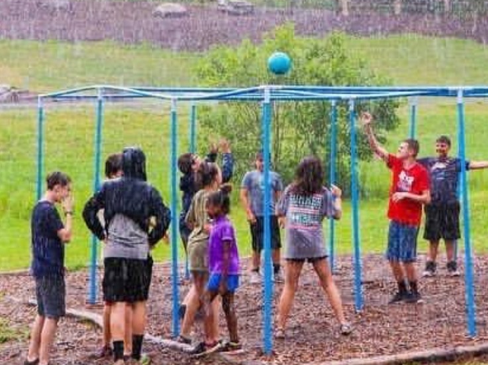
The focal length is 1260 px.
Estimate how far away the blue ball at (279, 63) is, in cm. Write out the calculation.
Edges: (267, 63), (292, 63)
True size ≈ 23.2 cm
Apparent size = 292 - 267 = 25 px
Distance = focal length * true size / apparent size = 1260 * 23.2 / 25 = 1169.3 cm
